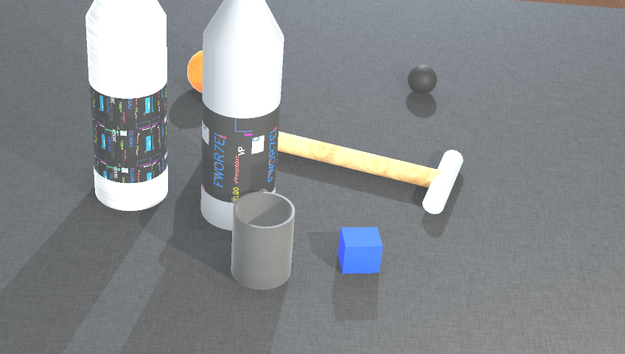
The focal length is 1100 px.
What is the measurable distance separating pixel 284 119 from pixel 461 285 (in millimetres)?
389

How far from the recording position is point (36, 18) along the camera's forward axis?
1.70 meters

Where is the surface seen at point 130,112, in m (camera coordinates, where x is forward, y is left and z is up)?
(1.234, 0.204, 0.072)

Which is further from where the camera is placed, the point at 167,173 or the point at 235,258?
the point at 167,173

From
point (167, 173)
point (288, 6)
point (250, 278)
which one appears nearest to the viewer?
point (250, 278)

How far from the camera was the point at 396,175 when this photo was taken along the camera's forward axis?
4.548 ft

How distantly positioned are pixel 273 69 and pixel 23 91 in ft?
1.59

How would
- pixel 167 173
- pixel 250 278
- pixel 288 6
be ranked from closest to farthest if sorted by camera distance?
pixel 250 278, pixel 167 173, pixel 288 6

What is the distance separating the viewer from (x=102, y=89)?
4.015 feet

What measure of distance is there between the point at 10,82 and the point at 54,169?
0.23 m

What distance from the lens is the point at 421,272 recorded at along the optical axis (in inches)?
49.32

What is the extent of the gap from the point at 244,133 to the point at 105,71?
0.544ft

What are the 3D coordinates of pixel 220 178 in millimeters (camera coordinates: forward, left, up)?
(1256, 105, -2)

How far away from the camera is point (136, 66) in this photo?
3.947 feet

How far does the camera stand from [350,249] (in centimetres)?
122.2

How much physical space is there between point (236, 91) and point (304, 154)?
24.9 centimetres

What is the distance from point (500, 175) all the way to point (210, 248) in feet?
1.32

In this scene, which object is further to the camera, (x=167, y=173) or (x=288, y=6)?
(x=288, y=6)

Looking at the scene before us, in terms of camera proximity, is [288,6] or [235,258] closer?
[235,258]

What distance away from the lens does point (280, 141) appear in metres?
1.42

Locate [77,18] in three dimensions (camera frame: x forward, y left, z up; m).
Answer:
(1.706, 0.364, 0.245)

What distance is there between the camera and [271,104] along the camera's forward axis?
121.4 centimetres

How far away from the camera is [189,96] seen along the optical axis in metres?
1.54
